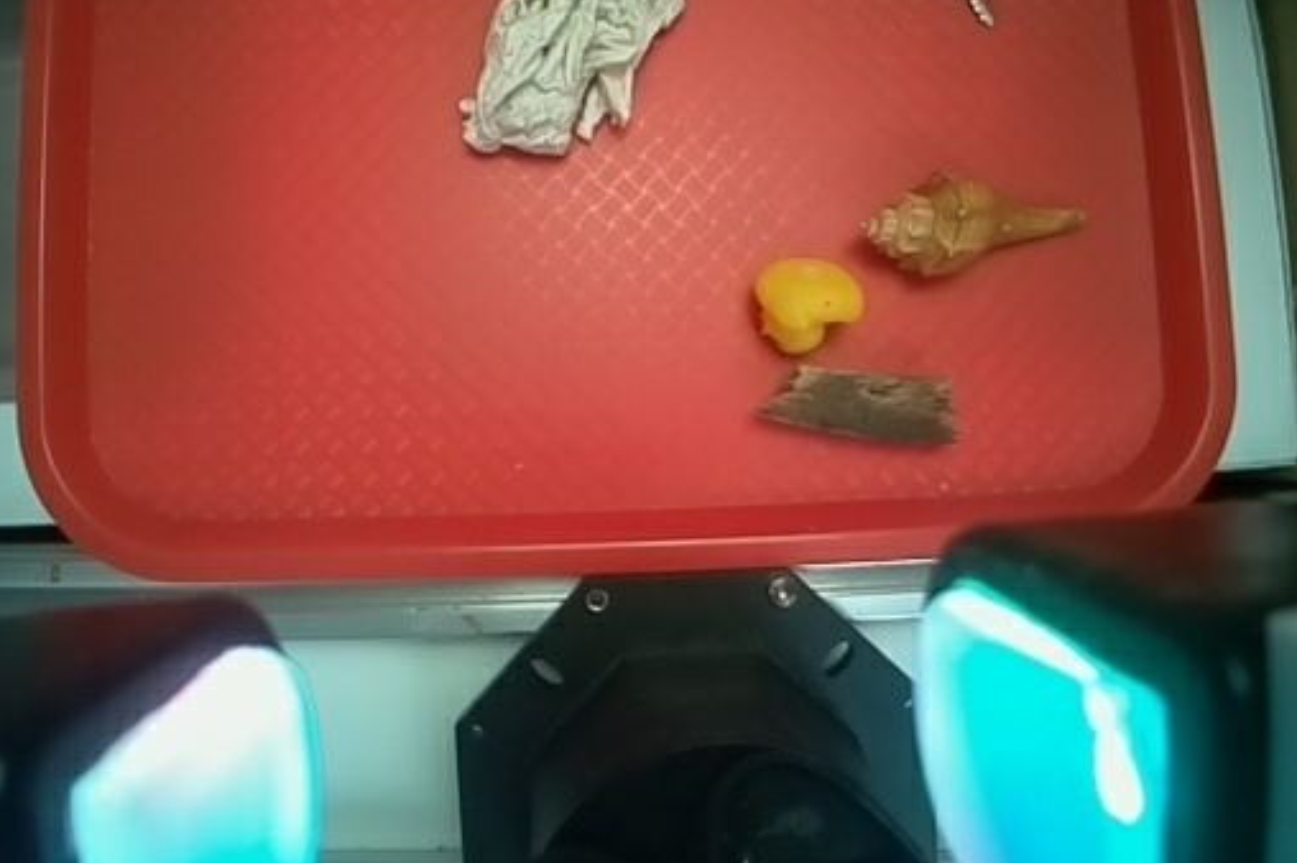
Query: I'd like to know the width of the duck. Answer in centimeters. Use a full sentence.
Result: A grasp on the duck requires a jaw opening of about 3cm.
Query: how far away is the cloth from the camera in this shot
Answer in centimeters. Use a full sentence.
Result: From where the picture was taken, the cloth is about 27cm away.
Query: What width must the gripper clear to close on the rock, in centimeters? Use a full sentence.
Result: The real-world width of the rock is close to 2cm.
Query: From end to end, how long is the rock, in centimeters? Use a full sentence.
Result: The longest visible dimension of the rock is 6cm.
